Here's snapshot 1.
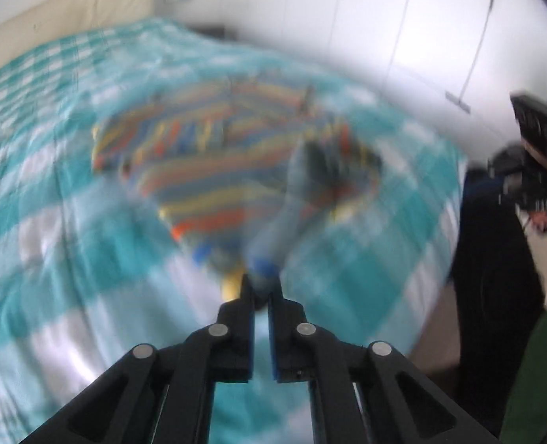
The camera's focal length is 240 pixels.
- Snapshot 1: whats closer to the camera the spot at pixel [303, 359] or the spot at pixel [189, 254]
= spot at pixel [303, 359]
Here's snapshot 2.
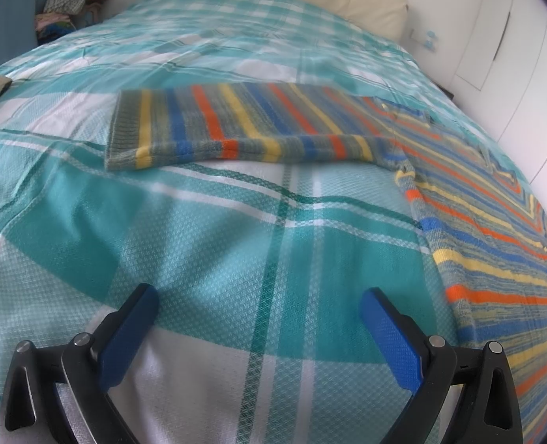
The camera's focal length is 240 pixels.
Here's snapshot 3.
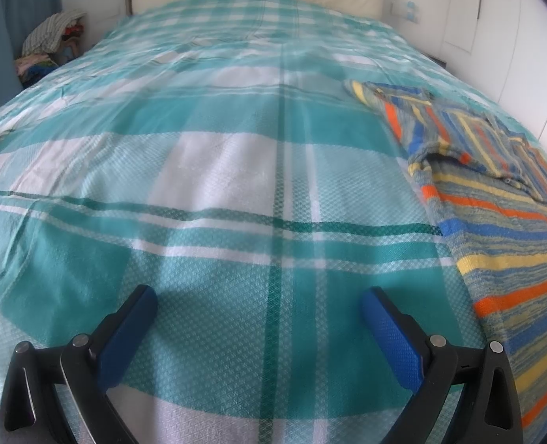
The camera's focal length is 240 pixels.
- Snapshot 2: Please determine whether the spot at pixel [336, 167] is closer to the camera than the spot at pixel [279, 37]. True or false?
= True
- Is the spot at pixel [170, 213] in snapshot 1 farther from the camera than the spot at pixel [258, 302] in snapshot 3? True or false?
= True
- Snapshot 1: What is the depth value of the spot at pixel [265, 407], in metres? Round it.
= 0.14
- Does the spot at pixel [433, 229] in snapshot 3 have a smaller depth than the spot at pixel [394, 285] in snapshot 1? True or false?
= True
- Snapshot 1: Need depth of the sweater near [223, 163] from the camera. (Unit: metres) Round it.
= 0.29
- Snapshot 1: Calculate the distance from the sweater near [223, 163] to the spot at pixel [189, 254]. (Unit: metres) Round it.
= 0.13
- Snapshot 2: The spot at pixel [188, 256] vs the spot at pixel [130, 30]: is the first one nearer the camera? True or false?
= True
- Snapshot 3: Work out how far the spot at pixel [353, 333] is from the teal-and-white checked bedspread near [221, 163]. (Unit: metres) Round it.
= 0.12
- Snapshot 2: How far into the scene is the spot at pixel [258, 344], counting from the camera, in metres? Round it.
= 0.09
